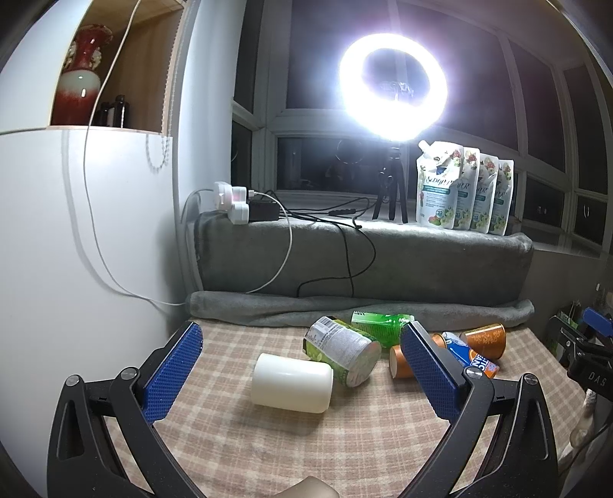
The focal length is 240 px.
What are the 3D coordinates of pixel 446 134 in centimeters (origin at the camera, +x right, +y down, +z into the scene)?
(77.5, -64.7, 96.8)

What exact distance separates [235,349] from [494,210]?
0.73m

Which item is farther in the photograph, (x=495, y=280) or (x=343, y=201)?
(x=343, y=201)

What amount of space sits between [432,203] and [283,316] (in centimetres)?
44.2

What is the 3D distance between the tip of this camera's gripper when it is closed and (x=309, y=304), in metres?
0.34

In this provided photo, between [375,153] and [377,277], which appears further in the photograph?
[375,153]

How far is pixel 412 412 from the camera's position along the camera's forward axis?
25.1 centimetres

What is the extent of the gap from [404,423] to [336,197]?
1098 mm

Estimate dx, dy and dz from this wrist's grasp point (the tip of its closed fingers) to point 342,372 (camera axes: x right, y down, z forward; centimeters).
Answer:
(5.4, 12.0, 15.1)

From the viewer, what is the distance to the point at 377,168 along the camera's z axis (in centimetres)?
113.8

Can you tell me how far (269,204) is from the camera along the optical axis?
1.517ft

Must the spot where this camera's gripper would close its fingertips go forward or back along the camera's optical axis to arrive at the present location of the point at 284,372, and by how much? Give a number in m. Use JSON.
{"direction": "forward", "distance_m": 0.129}

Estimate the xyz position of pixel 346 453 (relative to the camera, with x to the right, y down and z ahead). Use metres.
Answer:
(0.053, 0.234, 0.201)

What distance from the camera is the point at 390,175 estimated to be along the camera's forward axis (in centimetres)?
46.8

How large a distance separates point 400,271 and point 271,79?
1129 mm

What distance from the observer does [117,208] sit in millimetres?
299

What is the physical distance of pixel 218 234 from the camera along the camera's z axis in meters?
0.47

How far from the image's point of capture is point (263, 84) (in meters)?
0.96

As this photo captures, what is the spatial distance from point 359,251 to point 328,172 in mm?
850

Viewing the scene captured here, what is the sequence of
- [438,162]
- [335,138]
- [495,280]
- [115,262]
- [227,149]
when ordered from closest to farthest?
[115,262], [495,280], [438,162], [227,149], [335,138]

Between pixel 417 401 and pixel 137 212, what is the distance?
0.56m

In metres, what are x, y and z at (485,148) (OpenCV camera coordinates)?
(1.065, -0.616, 0.947)

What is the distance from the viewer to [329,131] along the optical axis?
1054mm

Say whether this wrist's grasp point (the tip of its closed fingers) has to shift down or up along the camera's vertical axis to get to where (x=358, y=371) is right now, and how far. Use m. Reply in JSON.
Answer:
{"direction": "down", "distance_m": 0.124}

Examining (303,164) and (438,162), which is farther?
(303,164)

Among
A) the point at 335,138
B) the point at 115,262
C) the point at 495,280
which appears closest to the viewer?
the point at 115,262

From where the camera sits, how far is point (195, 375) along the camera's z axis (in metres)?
0.31
